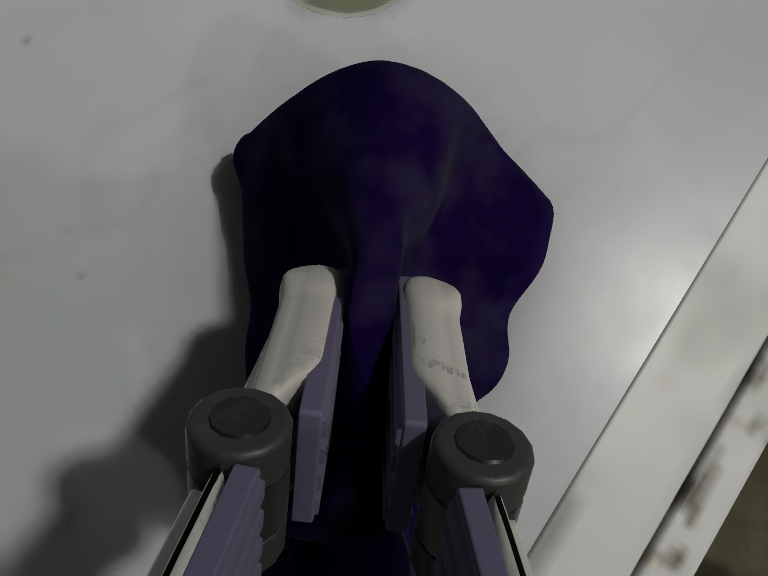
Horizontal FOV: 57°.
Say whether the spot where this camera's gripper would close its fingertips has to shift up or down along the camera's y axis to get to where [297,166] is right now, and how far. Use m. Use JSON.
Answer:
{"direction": "up", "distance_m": 0.041}

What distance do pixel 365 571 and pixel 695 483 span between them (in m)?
0.10

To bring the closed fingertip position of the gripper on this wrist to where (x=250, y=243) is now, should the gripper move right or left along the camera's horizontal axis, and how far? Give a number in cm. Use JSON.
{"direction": "left", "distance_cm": 2.8}

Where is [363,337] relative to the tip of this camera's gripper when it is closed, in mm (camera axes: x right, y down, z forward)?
(0, -6, -9)

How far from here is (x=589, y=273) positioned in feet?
0.62

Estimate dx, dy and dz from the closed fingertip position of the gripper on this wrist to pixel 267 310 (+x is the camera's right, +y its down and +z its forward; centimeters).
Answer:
(-2.4, -0.9, 3.3)

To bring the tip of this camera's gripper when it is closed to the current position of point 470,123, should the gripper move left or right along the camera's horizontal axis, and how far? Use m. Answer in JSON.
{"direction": "right", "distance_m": 0.023}

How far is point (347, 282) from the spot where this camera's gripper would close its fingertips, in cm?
1.6

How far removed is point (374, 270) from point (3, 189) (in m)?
0.11

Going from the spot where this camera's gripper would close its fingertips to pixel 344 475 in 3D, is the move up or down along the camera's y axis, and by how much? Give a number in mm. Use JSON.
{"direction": "down", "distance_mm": 18}

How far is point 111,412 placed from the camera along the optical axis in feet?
0.57

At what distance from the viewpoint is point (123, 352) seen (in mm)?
177

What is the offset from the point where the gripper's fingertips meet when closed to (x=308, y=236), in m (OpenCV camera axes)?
(-0.013, -0.026, 0.023)

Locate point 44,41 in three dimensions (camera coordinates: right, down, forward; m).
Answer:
(-0.091, -0.066, 0.190)

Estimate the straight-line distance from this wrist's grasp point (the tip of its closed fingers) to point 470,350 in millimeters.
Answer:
36

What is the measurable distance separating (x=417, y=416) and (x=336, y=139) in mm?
60

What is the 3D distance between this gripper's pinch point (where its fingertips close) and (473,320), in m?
0.04

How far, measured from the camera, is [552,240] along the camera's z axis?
18.9 centimetres

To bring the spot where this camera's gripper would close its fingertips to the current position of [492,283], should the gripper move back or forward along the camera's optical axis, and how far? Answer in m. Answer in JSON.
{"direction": "forward", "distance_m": 0.032}

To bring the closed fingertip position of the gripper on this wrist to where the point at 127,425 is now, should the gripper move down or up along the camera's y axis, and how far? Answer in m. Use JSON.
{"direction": "down", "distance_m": 0.019}
